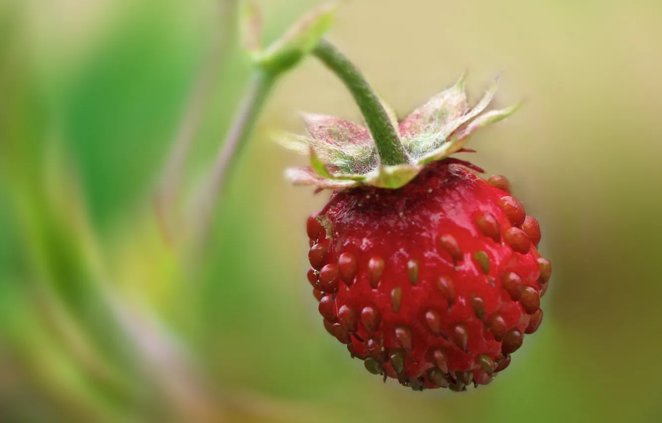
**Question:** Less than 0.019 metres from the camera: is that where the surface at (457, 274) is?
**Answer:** Nope.

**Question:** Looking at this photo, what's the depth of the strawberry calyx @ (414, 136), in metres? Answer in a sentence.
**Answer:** The strawberry calyx @ (414, 136) sits 0.049 metres from the camera.

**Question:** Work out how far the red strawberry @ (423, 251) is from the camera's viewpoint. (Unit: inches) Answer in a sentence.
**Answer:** The z-distance from the camera to the red strawberry @ (423, 251) is 1.8 inches.

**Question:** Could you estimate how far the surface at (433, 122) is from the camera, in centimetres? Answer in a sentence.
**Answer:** From where the picture was taken, the surface at (433, 122) is about 4.9 centimetres away.

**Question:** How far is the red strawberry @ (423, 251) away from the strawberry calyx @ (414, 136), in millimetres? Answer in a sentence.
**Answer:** The direct distance between the red strawberry @ (423, 251) and the strawberry calyx @ (414, 136) works out to 6 millimetres.

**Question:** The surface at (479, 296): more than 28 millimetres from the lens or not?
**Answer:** Yep.

